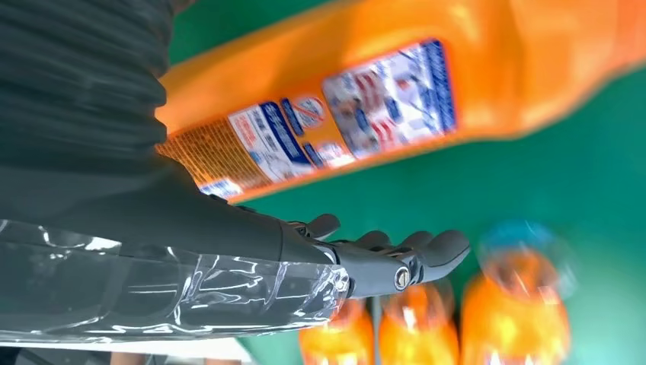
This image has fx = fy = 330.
Need depth of the spot at pixel <478, 267> from the camera.
a: 0.111m
b: 0.078m
c: 0.158m
d: 0.226m
d
For the log: distance between the spot at pixel <399, 308> and the spot at pixel <449, 346>?
a: 0.085m
b: 0.047m
c: 0.026m
d: 0.015m
b
The spot at pixel <531, 230> and the spot at pixel <478, 267>: distance?
a: 0.137m
b: 0.242m
c: 0.077m
d: 0.044m
d
Out of the spot at pixel <353, 345> and the spot at pixel <531, 230>, which is closer in?
a: the spot at pixel <531, 230>
b: the spot at pixel <353, 345>
a
Could you estimate how far the spot at pixel <399, 308> is from the camera?
a: 0.772m
b: 0.344m
c: 0.515m
d: 0.229m
d
camera to the spot at pixel <449, 346> distance pls
a: 0.393m
b: 0.234m
b
